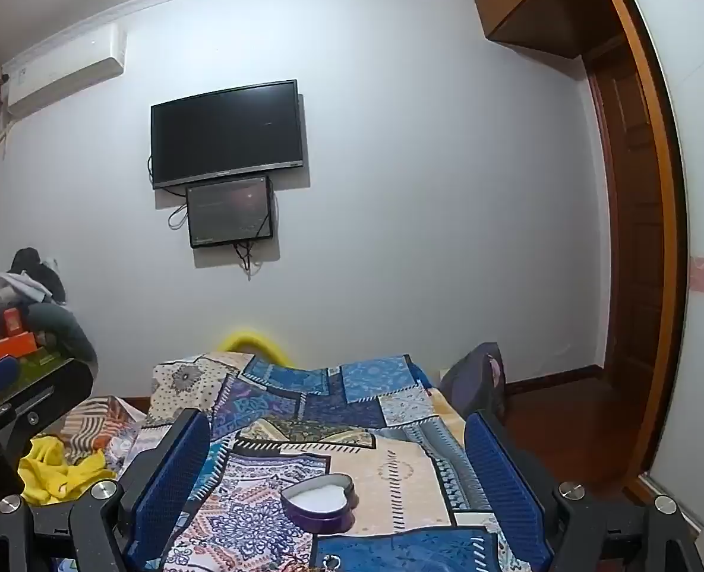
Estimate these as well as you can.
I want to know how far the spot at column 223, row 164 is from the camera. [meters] about 1.56 metres
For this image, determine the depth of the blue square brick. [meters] no blue square brick visible
